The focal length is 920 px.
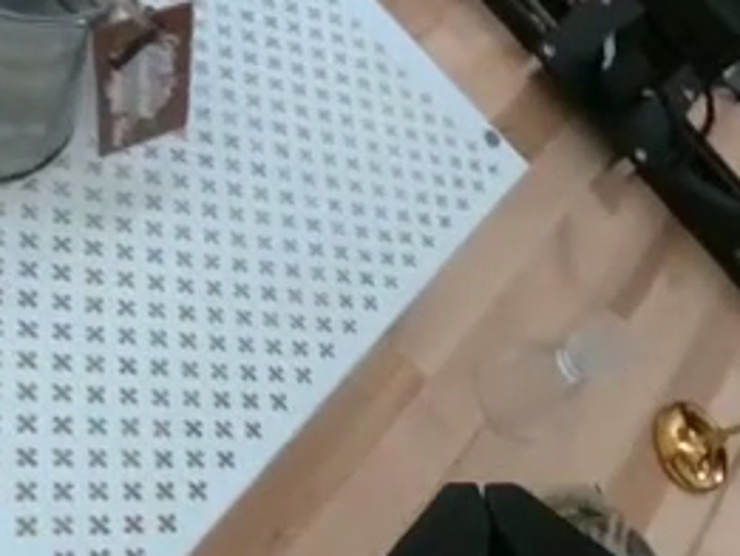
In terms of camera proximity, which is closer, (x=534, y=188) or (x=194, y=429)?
(x=194, y=429)

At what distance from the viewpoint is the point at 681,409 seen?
2.167ft

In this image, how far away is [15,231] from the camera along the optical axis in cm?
33.8

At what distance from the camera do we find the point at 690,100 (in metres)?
0.771

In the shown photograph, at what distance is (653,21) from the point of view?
2.227 ft

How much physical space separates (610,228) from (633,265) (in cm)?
3.4

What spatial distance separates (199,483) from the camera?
1.080 ft

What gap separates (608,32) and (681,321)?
0.236m

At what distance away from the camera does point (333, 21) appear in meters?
0.459

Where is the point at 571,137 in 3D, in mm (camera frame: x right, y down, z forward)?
(161, -110, 740)

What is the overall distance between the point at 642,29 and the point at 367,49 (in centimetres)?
32.2

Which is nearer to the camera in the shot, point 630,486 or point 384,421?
point 384,421

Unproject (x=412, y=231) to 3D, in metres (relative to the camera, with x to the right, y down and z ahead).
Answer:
(0.020, -0.020, 0.426)

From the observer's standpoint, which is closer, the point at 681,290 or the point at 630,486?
the point at 630,486

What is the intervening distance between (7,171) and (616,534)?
1.107 feet

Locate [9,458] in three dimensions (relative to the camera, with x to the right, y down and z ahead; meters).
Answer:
(-0.118, 0.060, 0.301)

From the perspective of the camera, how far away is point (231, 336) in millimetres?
361

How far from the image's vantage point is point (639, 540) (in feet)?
1.561

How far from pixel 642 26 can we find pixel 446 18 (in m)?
0.147

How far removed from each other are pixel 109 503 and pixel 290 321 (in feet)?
0.346

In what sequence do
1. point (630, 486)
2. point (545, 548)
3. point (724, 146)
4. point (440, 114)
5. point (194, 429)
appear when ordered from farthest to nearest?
point (724, 146) → point (630, 486) → point (440, 114) → point (194, 429) → point (545, 548)

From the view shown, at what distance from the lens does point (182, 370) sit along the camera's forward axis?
34.5 centimetres

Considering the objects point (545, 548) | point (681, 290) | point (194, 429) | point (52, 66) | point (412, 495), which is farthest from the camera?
point (681, 290)
